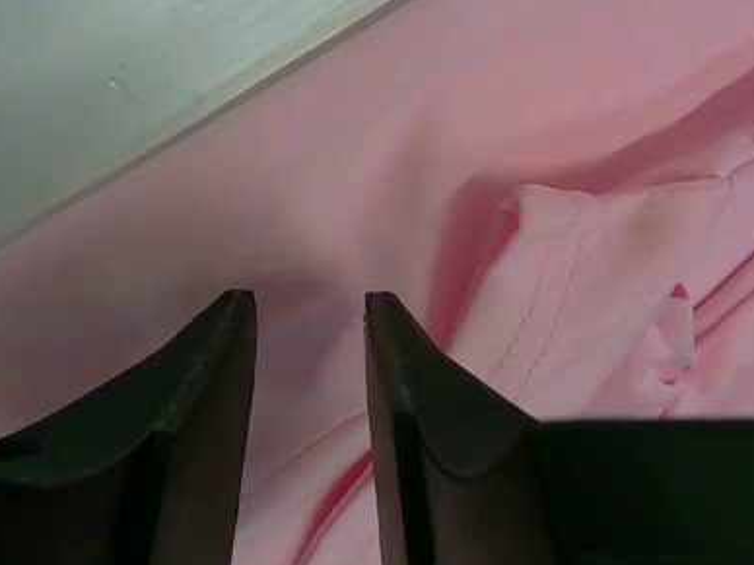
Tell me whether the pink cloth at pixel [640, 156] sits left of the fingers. no
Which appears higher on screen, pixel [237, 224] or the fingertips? Pixel [237, 224] is higher in the 2D image.
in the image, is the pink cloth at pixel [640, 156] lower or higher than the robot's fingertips In the image, the pink cloth at pixel [640, 156] appears higher than the robot's fingertips.
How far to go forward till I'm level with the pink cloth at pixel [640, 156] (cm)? About 3.5 centimetres, forward only.
